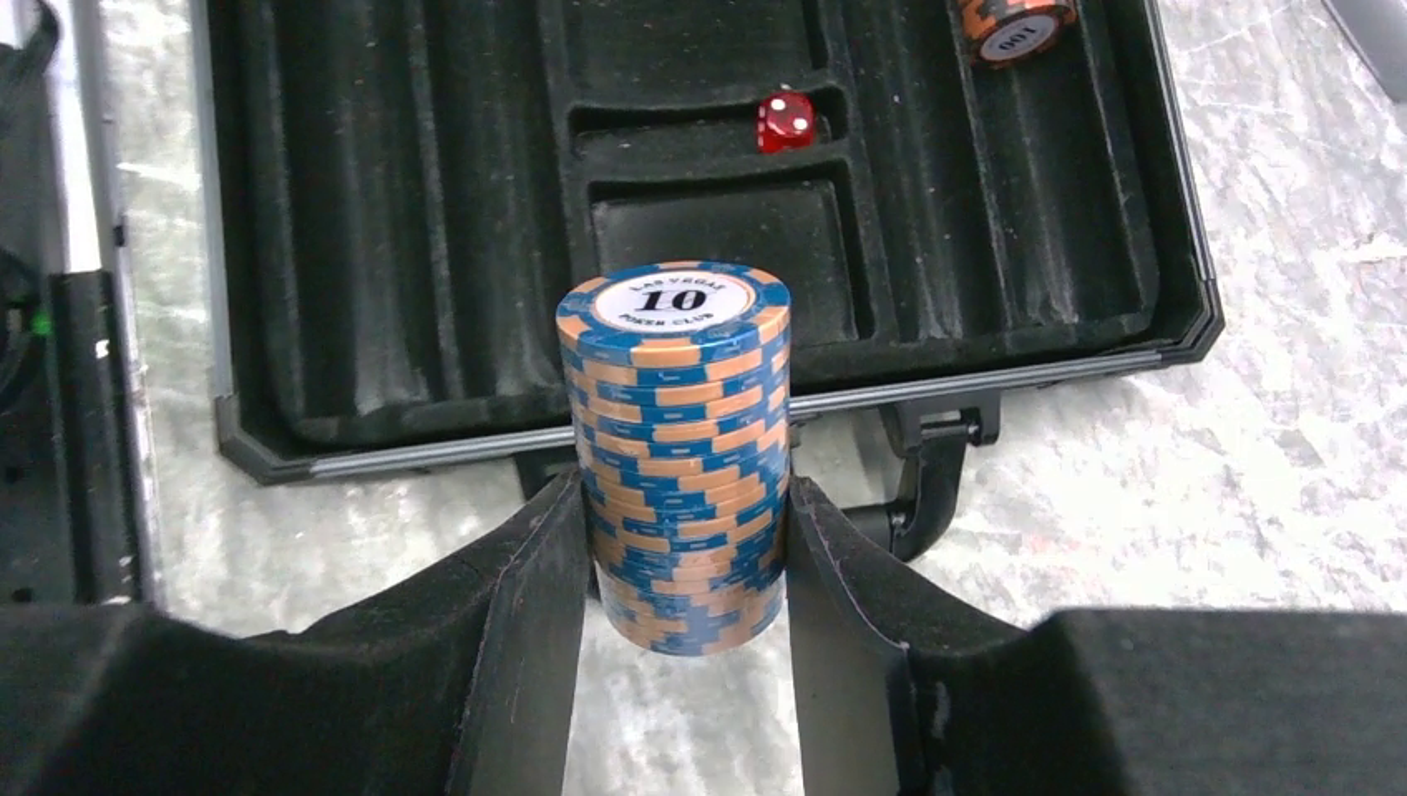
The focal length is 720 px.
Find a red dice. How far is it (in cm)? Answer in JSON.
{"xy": [783, 111], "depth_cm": 25.9}
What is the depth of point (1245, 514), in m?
0.290
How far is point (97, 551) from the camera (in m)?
0.241
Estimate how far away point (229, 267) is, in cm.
21.2
